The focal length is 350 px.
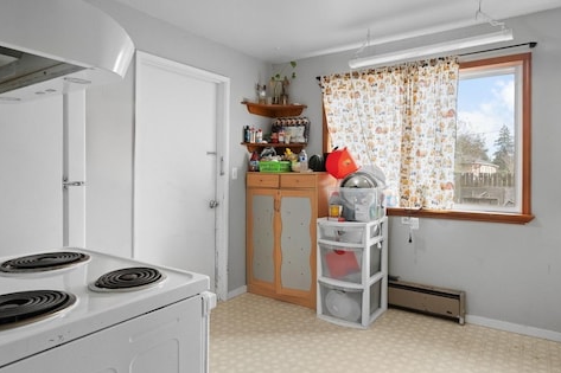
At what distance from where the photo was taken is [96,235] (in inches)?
102

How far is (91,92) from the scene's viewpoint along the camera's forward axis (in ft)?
8.21

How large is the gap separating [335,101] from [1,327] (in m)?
3.01

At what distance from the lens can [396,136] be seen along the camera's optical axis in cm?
307

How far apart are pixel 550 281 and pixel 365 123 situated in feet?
6.36

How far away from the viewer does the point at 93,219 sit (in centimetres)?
256

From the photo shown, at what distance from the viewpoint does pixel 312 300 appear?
3.19 metres

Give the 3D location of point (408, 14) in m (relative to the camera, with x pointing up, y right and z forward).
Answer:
(1.29, 0.97, 2.57)

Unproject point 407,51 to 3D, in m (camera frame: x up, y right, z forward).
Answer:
(1.09, 1.03, 2.77)

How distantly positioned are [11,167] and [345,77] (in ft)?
8.43

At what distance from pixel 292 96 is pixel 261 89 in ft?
1.10

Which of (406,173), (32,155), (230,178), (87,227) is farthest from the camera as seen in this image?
(230,178)

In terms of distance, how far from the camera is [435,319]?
2.84 meters

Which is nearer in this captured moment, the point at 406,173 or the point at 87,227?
the point at 87,227

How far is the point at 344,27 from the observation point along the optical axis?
2887mm

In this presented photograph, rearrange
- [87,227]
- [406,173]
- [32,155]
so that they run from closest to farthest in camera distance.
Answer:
[32,155] → [87,227] → [406,173]

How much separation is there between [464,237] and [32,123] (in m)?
3.03

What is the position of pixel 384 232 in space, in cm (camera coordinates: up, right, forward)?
(-41, 94, 308)

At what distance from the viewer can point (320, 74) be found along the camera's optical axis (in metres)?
3.57

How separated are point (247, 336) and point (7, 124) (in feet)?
6.45

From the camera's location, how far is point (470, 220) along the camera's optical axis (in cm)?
275
